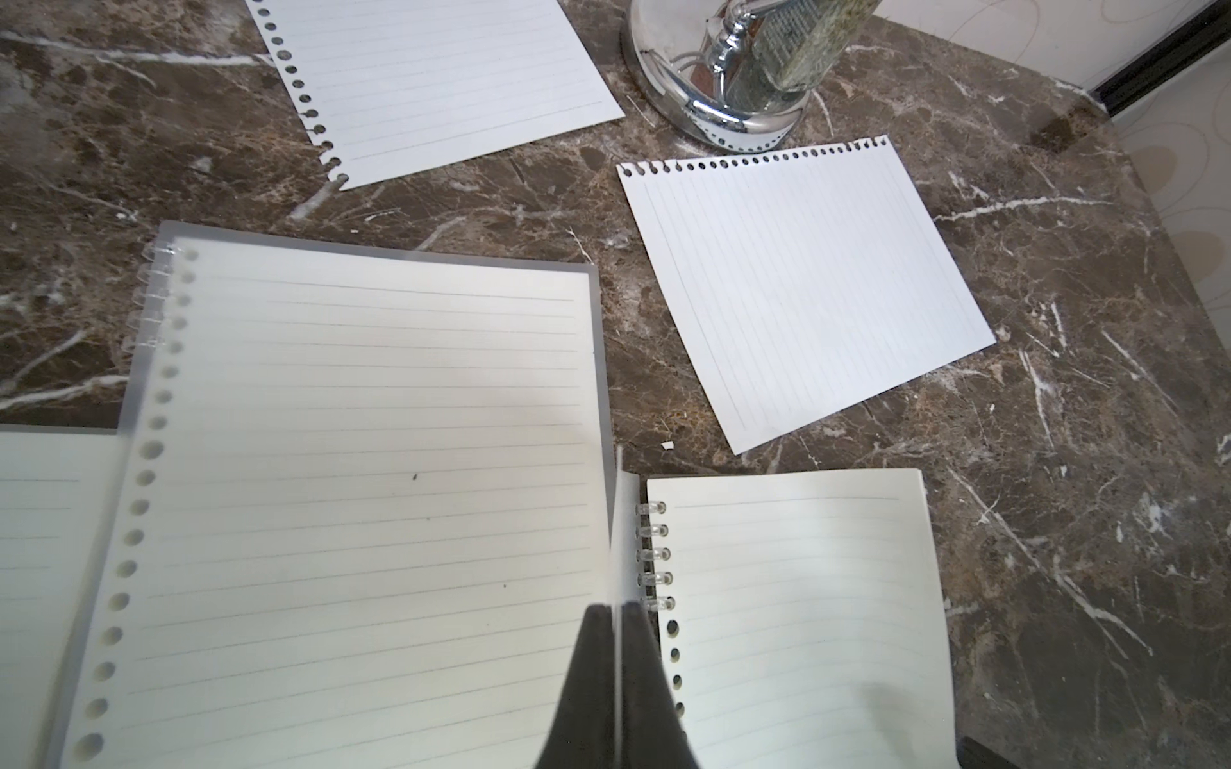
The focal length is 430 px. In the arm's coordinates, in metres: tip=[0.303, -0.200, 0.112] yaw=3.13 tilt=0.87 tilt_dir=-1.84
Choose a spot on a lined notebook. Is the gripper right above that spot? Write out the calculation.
Lined notebook: pixel (356, 567)
Going straight down, the gripper lands at: (544, 593)
Offset right in the image: about -0.073 m
Offset up in the image: about 0.009 m
Image right, in the arm's axes = (cos(yaw), sin(yaw)) = (cos(3.13), sin(3.13)) = (-1.000, 0.012)
Image up, in the arm's axes = (-sin(yaw), cos(yaw)) = (-0.012, -1.000)
Move = offset right * image right + offset up * image up = -0.073 * (-1.000, 0.012) + 0.009 * (-0.012, -1.000) = (0.073, -0.010) m
Target = tip + move = (0.303, -0.200) + (0.073, -0.010) = (0.376, -0.210) m
Distance to move = sqrt(0.073^2 + (-0.010)^2) = 0.074 m
Lined up (within 0.02 m)? 0.074 >= 0.02, so no
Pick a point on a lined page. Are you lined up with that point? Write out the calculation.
Lined page: pixel (420, 84)
Going straight down, the gripper lands at: (544, 593)
Offset right in the image: about -0.084 m
Offset up in the image: about 0.249 m
Image right, in the arm's axes = (cos(yaw), sin(yaw)) = (cos(3.13), sin(3.13)) = (-1.000, 0.012)
Image up, in the arm's axes = (-sin(yaw), cos(yaw)) = (-0.012, -1.000)
Move = offset right * image right + offset up * image up = -0.084 * (-1.000, 0.012) + 0.249 * (-0.012, -1.000) = (0.081, -0.250) m
Target = tip + move = (0.303, -0.200) + (0.081, -0.250) = (0.384, -0.450) m
Distance to move = sqrt(0.081^2 + (-0.250)^2) = 0.263 m
Lined up (within 0.02 m)? 0.263 >= 0.02, so no
